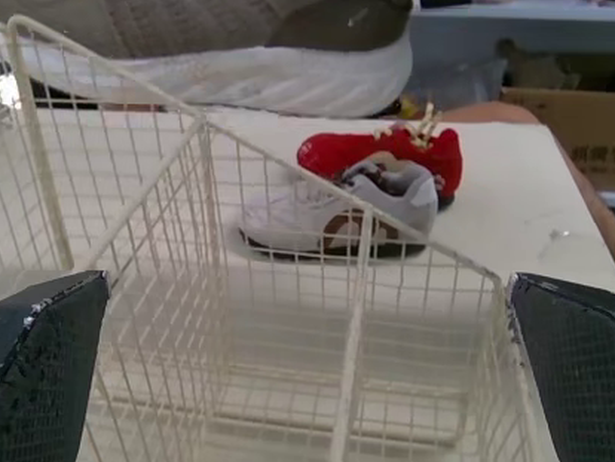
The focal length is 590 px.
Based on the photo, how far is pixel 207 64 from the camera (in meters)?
0.339

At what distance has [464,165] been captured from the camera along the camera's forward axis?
642mm

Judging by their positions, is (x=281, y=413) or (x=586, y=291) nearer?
(x=586, y=291)

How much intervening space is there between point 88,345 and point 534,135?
69.8cm

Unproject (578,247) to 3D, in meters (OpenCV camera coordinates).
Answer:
(0.225, 0.014, 0.507)

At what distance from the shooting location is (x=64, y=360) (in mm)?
75

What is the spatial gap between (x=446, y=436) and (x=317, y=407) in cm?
7.5

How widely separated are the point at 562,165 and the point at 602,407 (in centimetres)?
61.6

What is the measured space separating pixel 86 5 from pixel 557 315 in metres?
0.319

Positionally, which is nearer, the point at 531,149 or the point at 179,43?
the point at 179,43

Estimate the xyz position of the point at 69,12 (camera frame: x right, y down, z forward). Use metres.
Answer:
(-0.135, -0.124, 0.323)

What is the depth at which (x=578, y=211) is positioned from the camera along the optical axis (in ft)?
1.835

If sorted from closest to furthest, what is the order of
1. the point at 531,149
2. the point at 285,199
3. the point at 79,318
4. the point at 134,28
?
1. the point at 79,318
2. the point at 134,28
3. the point at 285,199
4. the point at 531,149

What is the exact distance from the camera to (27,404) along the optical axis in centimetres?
6.5

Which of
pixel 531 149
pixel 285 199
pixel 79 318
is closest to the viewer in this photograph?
pixel 79 318

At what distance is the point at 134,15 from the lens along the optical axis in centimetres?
32.7

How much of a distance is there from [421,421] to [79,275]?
295 millimetres

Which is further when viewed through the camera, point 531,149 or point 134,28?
point 531,149

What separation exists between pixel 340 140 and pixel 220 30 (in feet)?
0.852

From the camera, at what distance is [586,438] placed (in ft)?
0.264

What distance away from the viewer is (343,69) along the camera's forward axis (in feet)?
1.159

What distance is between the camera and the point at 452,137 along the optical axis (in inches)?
21.77

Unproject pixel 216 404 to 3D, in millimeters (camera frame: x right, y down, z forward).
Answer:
(-56, 105, 349)
